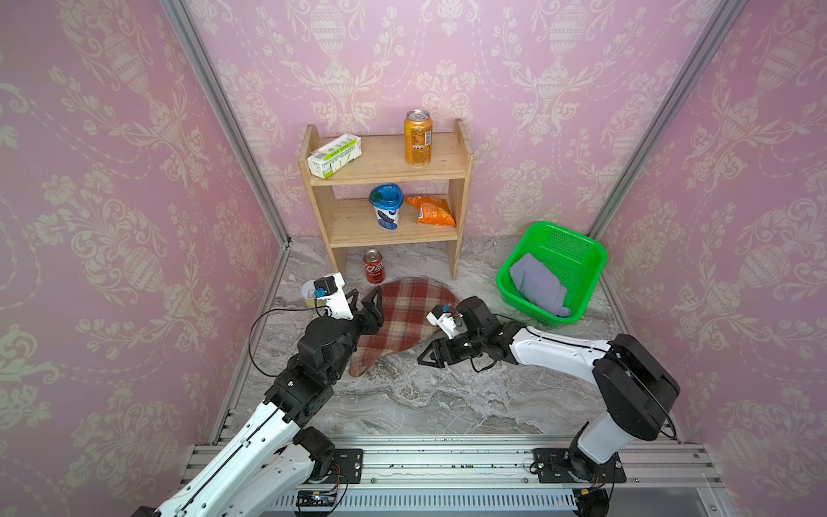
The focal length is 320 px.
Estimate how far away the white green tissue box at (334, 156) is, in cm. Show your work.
Real size ≈ 15.3 cm
Edges: (307, 171), (360, 141)
Size in pixels = sqrt((360 - 307)^2 + (171 - 141)^2) = 61 px
Distance = focal length * real size / size in pixels = 320 * 15.3 / 61 = 80.3 cm
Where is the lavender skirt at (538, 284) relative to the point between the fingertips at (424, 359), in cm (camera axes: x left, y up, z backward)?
-35.6, 18.5, -17.1
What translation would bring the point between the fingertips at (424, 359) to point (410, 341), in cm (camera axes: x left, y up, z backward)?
4.0, 2.5, -9.7
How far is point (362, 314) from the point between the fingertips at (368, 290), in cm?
11.6
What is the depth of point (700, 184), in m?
0.792
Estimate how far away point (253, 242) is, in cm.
106.2
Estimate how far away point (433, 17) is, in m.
0.726
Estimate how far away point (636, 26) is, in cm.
73.5
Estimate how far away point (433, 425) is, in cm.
81.5
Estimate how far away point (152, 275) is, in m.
0.666
